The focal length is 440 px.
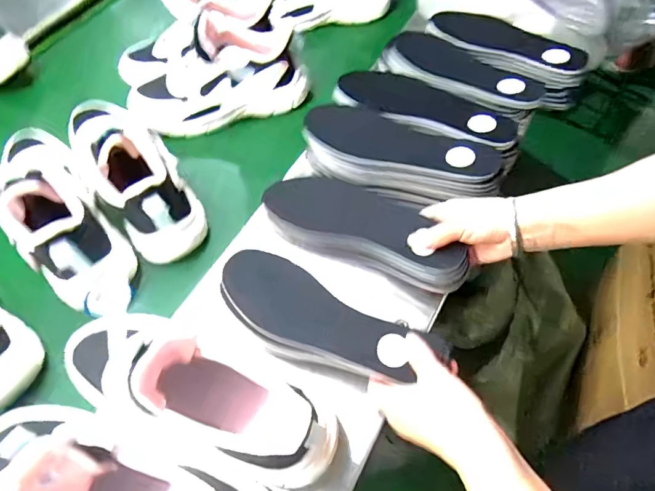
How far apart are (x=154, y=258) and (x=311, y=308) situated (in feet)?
0.72

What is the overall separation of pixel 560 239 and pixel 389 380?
192 millimetres

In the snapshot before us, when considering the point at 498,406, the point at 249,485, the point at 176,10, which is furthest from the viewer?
the point at 498,406

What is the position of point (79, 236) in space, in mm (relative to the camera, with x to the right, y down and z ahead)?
(-256, -9, 458)

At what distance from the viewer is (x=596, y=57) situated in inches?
23.16

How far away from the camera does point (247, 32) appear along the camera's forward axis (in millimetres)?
616

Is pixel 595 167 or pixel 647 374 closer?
pixel 647 374

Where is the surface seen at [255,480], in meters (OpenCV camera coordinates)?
(-0.060, 0.194, 0.368)

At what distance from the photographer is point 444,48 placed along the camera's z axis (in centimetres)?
59.7

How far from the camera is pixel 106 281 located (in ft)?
1.54

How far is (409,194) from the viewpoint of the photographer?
507 mm

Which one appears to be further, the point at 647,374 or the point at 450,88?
the point at 647,374

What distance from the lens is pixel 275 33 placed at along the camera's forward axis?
0.65 m

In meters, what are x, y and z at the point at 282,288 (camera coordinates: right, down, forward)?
(-0.043, 0.042, 0.426)

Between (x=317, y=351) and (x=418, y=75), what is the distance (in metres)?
0.37

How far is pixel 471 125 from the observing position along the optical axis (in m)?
0.51

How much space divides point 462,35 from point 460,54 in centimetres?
2.9

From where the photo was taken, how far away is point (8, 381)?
1.488 ft

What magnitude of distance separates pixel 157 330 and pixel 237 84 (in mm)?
353

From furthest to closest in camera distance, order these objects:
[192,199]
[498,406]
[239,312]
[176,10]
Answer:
[498,406]
[176,10]
[192,199]
[239,312]

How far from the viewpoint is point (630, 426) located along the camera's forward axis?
19.50 inches

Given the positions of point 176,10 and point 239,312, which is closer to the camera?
point 239,312

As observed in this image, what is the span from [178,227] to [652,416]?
55.1 centimetres
